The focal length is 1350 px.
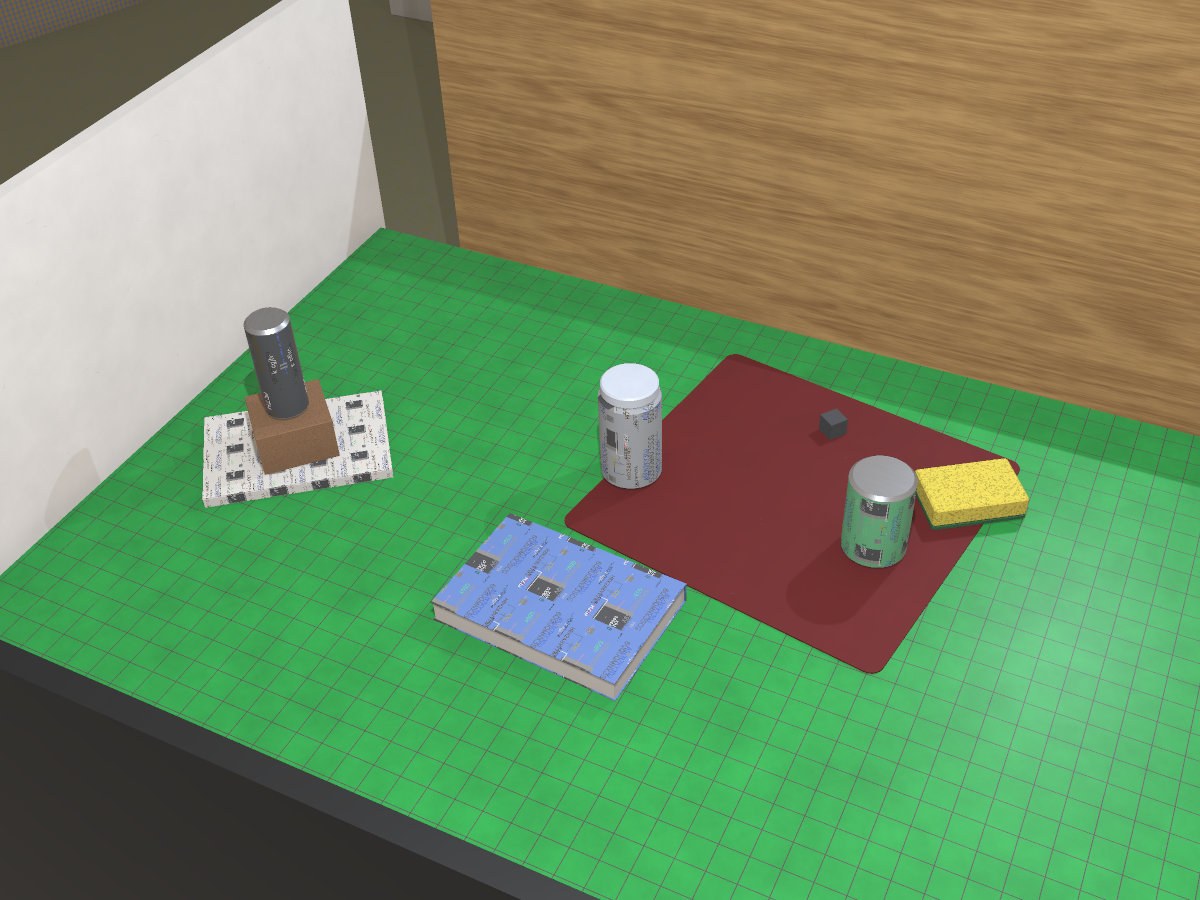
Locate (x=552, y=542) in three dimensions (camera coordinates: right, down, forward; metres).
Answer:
(-0.054, 0.105, 1.522)

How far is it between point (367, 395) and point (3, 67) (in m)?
2.882

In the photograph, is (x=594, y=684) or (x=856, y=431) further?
(x=856, y=431)

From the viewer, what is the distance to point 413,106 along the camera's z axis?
3.726 metres

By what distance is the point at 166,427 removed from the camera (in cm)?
173.9

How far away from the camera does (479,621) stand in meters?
1.439

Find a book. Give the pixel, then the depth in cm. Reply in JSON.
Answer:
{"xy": [561, 604], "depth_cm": 145.3}

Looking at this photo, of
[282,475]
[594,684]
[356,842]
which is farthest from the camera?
[282,475]

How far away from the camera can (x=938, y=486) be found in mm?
1562

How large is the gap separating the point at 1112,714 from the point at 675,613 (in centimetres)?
45.7

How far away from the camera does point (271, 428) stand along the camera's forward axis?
5.315 ft

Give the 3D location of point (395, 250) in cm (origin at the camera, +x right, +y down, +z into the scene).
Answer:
(-30.8, -30.1, 202.9)

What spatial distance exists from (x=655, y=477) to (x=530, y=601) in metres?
0.252

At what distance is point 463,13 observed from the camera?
2.054 m

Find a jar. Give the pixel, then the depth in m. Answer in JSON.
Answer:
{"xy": [630, 425], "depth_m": 1.547}

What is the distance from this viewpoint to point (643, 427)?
1553 millimetres

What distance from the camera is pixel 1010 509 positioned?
1.548m

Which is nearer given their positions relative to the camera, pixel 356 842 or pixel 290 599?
pixel 356 842

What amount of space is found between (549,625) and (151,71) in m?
3.092
